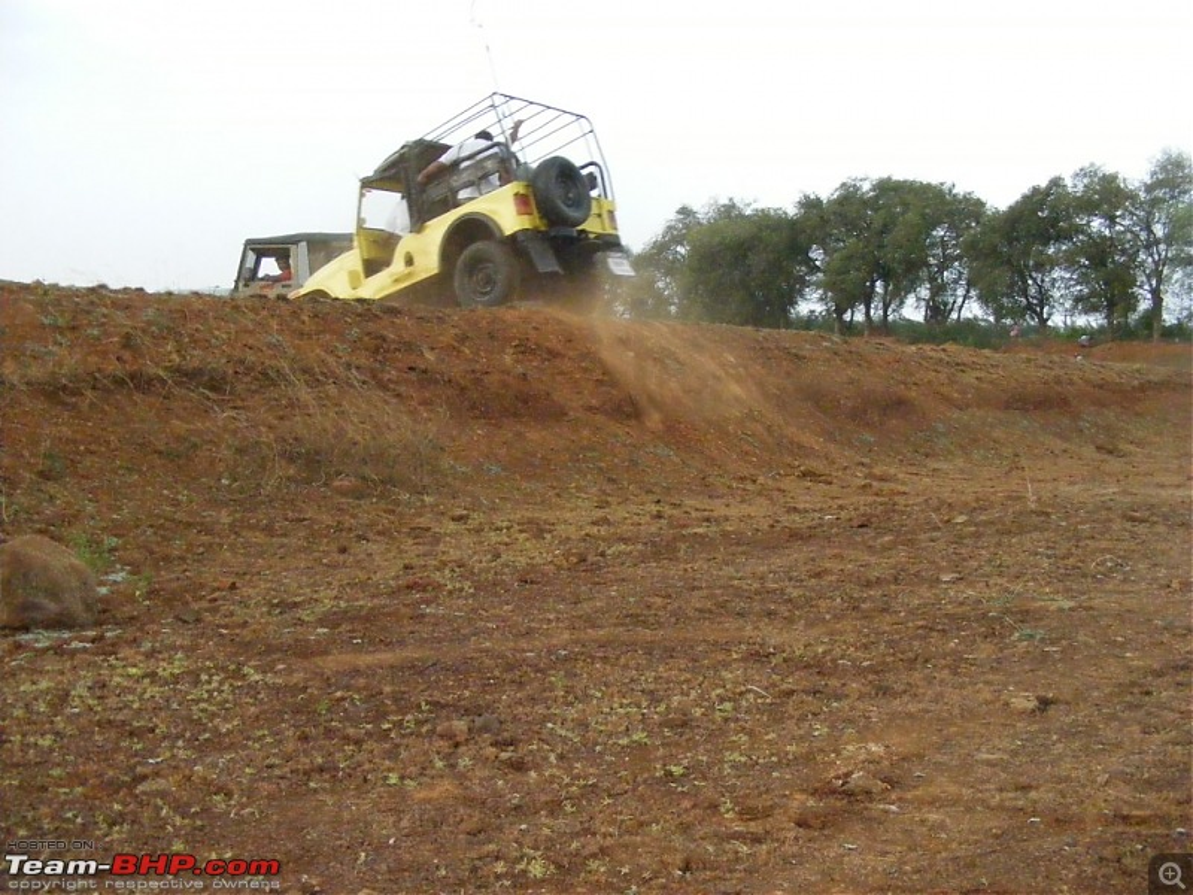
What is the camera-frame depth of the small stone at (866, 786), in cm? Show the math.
Edges: (836, 777), (888, 793)
Actual size across the view ≈ 16.8 cm
Size in pixels = √((888 - 836)² + (793 - 777)²) = 54 px
Focal length ≈ 1120 px
Distance from the camera = focal length × actual size / size in pixels = 1120 × 16.8 / 54 = 348.4 cm
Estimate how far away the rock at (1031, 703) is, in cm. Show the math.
Edges: (1006, 700), (1055, 704)
Actual size across the view ≈ 18.8 cm
Size in pixels = √((1055 - 1006)² + (704 - 700)²) = 49 px
Distance from the camera = focal length × actual size / size in pixels = 1120 × 18.8 / 49 = 429.7 cm
